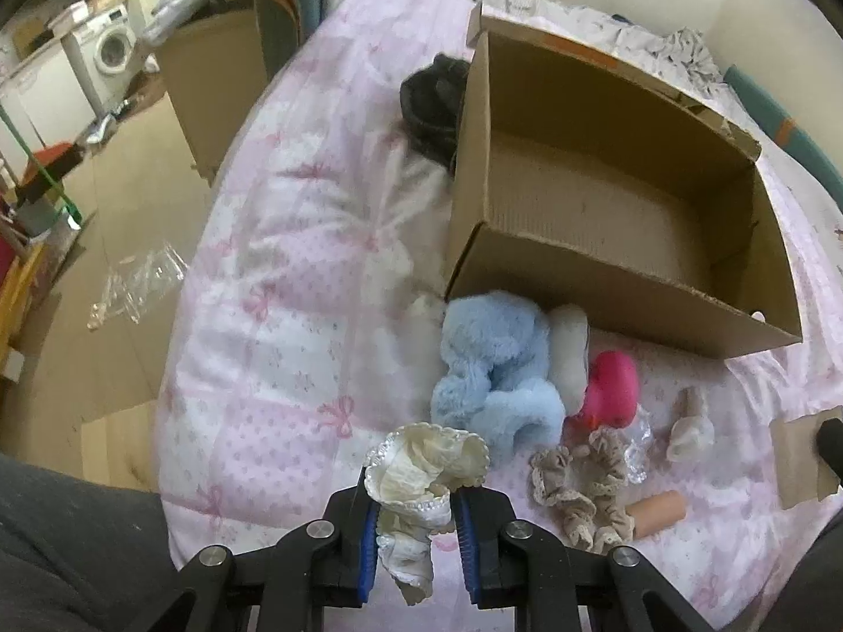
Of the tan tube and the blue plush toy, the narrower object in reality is the tan tube.
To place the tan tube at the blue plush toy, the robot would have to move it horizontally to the left in the image.
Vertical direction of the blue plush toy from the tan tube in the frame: up
